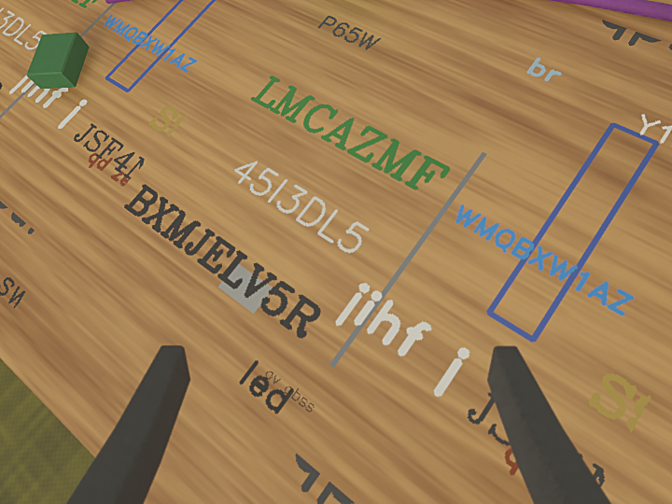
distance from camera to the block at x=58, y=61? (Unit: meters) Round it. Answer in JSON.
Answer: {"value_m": 0.26}
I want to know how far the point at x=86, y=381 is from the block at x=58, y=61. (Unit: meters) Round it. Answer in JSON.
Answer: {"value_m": 0.17}
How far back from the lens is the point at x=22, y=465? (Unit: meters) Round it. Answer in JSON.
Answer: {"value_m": 0.20}
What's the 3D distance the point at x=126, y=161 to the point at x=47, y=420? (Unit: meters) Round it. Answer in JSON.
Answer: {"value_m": 0.12}
